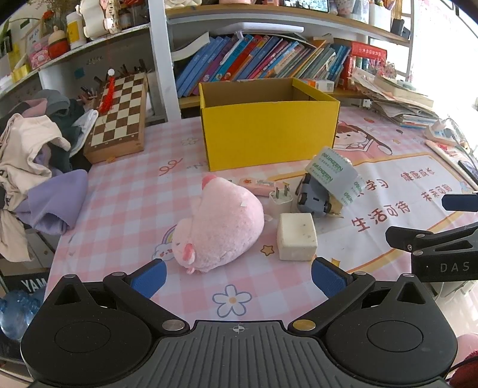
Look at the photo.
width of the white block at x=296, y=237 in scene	5 cm
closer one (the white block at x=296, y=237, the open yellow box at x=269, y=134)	the white block
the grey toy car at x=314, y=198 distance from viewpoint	27 cm
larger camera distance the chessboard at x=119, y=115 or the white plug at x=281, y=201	the chessboard
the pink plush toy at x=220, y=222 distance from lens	22 cm
